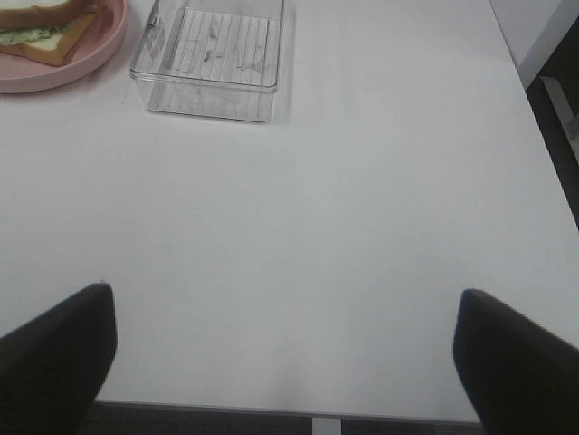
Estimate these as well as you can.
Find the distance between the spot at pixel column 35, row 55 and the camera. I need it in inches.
~17.5 inches
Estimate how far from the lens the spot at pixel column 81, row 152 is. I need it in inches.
~15.8 inches
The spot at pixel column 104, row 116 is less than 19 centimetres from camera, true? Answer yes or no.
No
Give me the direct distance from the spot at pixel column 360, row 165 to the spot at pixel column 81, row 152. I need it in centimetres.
~25.2 centimetres
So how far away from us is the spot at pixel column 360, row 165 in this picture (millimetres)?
~427 millimetres
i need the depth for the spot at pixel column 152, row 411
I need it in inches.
~11.6 inches
